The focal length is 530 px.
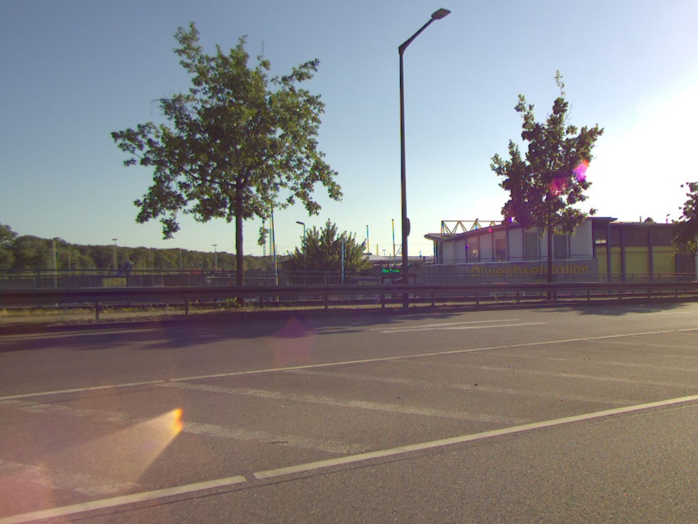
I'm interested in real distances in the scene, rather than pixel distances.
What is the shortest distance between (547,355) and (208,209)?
10753mm

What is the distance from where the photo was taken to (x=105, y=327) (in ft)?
39.3

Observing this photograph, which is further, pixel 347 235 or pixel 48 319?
pixel 347 235

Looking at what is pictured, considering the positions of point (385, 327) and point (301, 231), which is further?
point (301, 231)

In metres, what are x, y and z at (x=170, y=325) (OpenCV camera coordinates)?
(-3.93, 1.37, 12.42)

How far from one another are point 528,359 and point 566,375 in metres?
1.22

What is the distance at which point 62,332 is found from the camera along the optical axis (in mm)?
11353

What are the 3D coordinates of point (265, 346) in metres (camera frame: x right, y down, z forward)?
(-1.45, 1.42, 9.58)

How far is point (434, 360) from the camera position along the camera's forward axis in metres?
8.06

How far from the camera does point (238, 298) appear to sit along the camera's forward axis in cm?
1542

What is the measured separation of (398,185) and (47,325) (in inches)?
412

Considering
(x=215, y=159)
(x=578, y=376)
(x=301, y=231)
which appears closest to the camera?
(x=578, y=376)

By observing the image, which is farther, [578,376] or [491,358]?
[491,358]

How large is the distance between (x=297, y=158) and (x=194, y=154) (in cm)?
299

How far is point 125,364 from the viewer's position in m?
7.87

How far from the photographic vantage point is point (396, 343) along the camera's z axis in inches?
386

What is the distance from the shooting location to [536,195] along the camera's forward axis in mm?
19759

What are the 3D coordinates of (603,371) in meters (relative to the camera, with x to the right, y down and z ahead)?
(3.55, 1.48, 7.02)

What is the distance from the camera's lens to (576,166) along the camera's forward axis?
18973 millimetres

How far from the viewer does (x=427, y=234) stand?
147 feet

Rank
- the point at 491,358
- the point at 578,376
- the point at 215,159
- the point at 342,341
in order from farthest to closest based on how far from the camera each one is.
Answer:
the point at 215,159 → the point at 342,341 → the point at 491,358 → the point at 578,376

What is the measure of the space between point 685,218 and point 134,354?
2736cm

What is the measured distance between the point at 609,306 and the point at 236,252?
1286 cm
